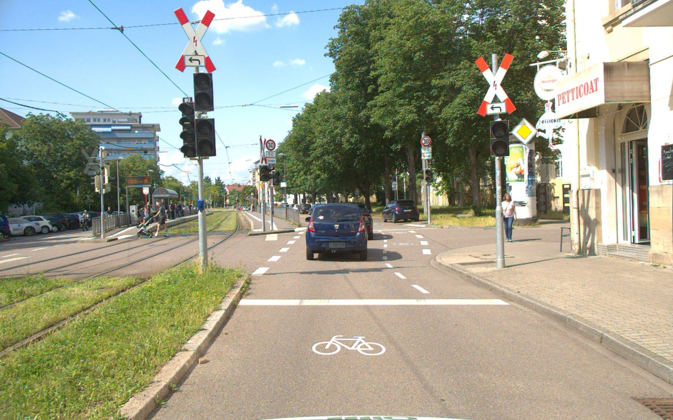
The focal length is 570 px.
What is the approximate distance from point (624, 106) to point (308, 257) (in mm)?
8790

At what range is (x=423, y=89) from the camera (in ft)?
109

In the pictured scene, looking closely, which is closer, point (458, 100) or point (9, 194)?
point (458, 100)

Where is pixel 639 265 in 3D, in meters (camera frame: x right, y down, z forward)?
(5.61, 1.06, 10.65)

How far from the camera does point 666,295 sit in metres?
7.92

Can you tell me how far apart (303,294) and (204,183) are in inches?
145

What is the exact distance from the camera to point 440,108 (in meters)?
33.2

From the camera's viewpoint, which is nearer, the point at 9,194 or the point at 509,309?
the point at 509,309

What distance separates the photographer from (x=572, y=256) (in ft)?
42.4

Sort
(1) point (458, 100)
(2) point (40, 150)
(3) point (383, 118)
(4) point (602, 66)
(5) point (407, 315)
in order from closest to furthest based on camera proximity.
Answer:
(5) point (407, 315) → (4) point (602, 66) → (1) point (458, 100) → (3) point (383, 118) → (2) point (40, 150)

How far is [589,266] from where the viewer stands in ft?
36.6

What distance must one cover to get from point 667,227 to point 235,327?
334 inches

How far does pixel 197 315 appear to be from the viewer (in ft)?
22.3

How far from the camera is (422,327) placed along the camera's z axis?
6.95 meters

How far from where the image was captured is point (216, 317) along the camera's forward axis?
23.5ft

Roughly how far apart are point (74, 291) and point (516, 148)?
22.6 metres

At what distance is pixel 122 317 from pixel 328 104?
45.6 m

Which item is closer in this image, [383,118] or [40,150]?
[383,118]

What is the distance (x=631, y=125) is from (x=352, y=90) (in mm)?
30791

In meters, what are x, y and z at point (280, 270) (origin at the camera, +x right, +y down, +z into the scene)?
(-1.42, 1.39, 13.06)

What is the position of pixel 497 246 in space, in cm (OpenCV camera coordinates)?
(475, 116, 1725)

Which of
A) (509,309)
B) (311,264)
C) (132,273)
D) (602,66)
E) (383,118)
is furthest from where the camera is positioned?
(383,118)

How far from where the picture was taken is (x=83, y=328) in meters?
6.54
